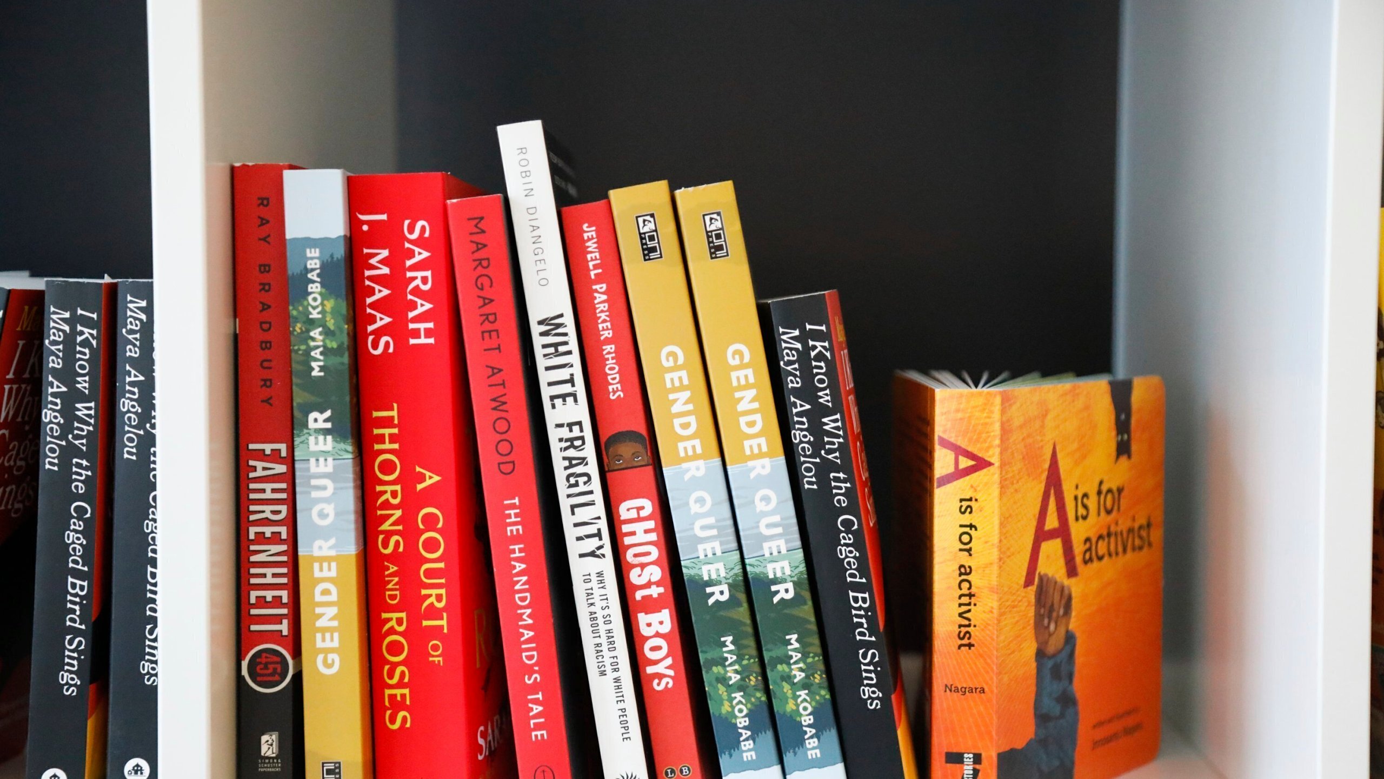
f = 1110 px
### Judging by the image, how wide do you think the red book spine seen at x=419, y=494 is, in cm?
3.6 cm

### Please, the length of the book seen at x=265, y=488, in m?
0.194 m

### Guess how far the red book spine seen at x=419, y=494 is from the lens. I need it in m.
0.360 m

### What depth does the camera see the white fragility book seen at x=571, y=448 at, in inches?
14.3 in

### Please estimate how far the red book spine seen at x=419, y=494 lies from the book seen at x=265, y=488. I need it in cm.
4.8 cm

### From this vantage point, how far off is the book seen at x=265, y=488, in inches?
13.9 in

